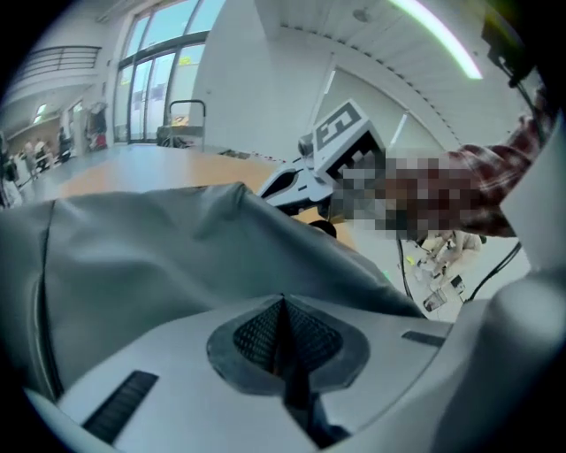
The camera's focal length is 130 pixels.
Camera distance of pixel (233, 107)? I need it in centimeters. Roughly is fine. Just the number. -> 182
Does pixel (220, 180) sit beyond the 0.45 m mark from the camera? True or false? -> false
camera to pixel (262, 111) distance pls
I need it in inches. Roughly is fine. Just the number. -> 74
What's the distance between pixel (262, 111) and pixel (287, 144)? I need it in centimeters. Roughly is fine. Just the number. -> 77
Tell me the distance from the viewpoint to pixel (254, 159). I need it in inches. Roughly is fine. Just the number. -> 93
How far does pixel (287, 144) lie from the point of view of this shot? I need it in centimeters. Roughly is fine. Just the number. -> 226
